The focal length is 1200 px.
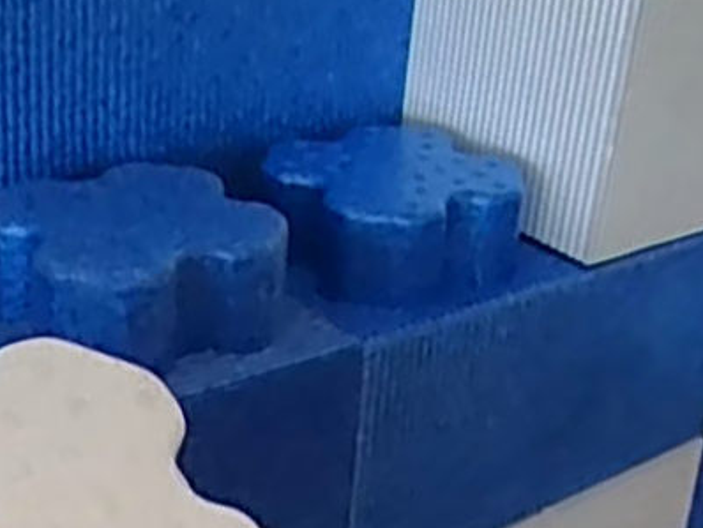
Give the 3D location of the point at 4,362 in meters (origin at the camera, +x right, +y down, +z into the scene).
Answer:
(-0.097, 0.028, 0.333)

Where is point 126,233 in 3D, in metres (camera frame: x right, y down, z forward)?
(-0.095, -0.013, 0.504)

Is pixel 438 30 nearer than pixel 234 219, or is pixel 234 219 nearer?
pixel 234 219

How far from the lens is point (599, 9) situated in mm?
593

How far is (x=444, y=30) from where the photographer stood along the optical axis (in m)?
0.68

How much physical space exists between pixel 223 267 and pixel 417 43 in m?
0.25

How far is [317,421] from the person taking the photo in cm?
54.4

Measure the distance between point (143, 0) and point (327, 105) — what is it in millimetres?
135

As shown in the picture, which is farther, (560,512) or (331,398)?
(560,512)

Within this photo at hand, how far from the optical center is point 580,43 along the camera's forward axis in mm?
608

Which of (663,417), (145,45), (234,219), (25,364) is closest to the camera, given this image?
(25,364)

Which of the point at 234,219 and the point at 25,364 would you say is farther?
the point at 234,219

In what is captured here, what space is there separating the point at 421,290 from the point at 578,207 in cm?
10.8

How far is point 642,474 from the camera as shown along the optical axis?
0.76 m

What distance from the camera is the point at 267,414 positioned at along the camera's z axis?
0.52m

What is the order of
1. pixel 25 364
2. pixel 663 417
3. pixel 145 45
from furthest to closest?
pixel 663 417, pixel 145 45, pixel 25 364

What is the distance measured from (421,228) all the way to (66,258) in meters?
0.17

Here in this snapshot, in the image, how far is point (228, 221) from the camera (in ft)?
1.71

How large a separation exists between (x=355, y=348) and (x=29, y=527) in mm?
253

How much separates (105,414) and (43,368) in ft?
0.07

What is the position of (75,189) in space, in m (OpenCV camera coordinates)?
(-0.127, -0.034, 0.544)

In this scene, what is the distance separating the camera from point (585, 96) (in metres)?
0.61

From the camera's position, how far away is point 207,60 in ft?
2.02
